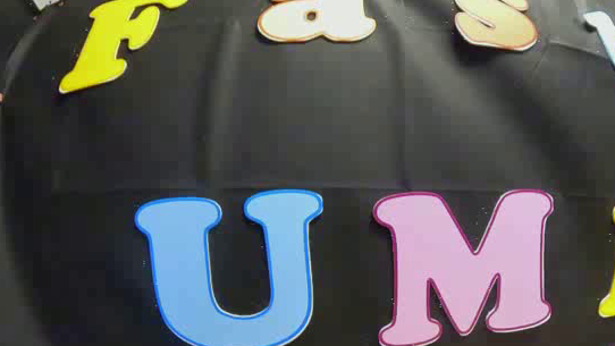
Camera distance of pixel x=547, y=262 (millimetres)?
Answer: Approximately 580 mm.
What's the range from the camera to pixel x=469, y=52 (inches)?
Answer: Approximately 26.5 in.
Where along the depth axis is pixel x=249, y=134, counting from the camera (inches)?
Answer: Approximately 25.1 in.
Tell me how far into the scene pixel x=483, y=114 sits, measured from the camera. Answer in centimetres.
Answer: Approximately 64.1 cm.
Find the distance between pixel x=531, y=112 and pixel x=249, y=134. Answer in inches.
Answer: Approximately 21.7 in.
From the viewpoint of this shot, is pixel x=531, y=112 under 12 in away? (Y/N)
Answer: N.
